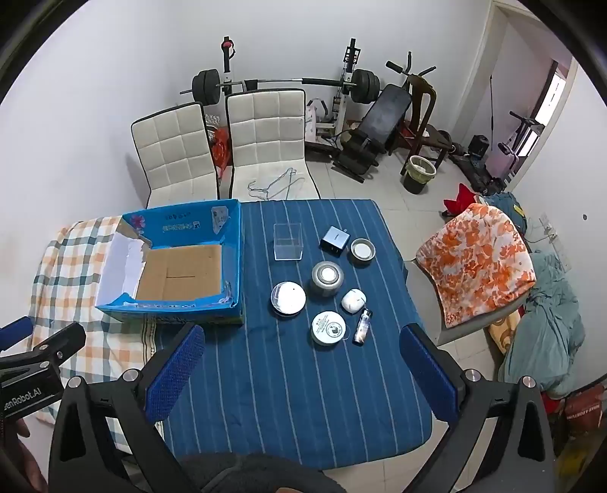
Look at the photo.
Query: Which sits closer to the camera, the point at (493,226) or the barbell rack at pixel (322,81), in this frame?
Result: The point at (493,226) sits closer.
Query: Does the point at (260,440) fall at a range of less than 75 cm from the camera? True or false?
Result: True
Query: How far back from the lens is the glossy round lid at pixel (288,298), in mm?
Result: 489 mm, roughly.
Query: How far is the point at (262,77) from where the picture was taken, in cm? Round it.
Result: 158 cm from the camera.
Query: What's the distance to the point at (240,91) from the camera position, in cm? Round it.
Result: Approximately 159 cm.
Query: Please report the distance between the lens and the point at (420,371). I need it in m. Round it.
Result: Roughly 0.09 m from the viewpoint.
